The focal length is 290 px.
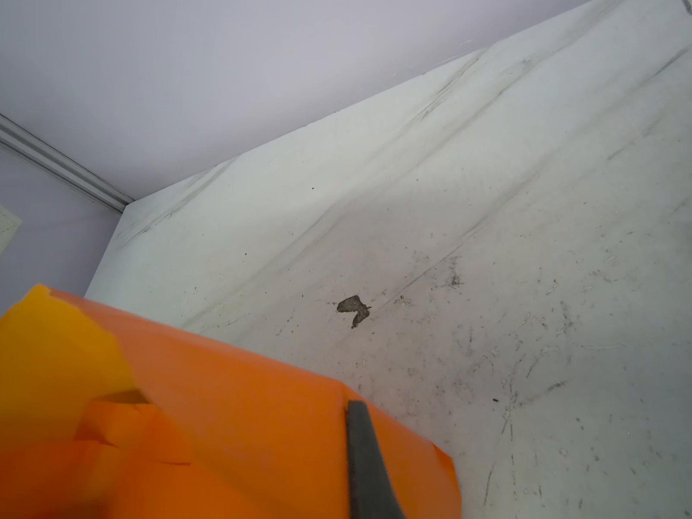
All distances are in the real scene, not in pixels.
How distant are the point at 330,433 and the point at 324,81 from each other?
0.406 meters

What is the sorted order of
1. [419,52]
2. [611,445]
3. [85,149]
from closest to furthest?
[611,445] → [419,52] → [85,149]

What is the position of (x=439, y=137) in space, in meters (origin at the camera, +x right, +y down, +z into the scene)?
(0.097, -0.119, 0.301)

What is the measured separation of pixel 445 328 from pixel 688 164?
191 millimetres

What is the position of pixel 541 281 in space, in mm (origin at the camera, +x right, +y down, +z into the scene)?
(137, 14, 206)

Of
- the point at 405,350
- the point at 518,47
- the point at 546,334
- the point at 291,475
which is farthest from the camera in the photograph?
the point at 518,47

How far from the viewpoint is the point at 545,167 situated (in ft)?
0.784

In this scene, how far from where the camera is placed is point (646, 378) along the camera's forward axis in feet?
0.538

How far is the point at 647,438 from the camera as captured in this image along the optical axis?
15.5cm

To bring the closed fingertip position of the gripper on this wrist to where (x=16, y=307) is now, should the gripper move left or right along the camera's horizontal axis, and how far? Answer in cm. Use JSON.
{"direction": "left", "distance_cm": 9.5}

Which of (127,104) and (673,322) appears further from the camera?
(127,104)

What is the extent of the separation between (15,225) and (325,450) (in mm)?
541

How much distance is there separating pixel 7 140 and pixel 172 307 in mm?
413

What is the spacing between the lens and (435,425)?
0.199 meters

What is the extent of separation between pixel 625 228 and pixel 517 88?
16.4 centimetres

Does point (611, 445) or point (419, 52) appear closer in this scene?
point (611, 445)

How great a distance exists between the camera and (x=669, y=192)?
0.195 meters

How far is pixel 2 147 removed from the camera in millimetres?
472

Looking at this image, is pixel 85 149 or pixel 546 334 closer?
pixel 546 334

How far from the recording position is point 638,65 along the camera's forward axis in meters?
0.240

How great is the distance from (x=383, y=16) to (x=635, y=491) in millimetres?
418

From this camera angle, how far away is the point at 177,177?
0.555m

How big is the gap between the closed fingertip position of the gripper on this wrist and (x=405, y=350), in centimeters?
14.2

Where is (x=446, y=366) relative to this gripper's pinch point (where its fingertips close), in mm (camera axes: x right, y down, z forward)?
(73, 23, 115)

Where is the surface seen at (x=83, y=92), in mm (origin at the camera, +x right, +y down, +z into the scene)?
(-390, -232, 424)

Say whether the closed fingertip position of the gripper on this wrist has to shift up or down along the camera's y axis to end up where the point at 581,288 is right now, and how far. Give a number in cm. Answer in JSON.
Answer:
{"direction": "up", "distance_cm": 3.0}

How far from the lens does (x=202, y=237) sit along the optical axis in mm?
421
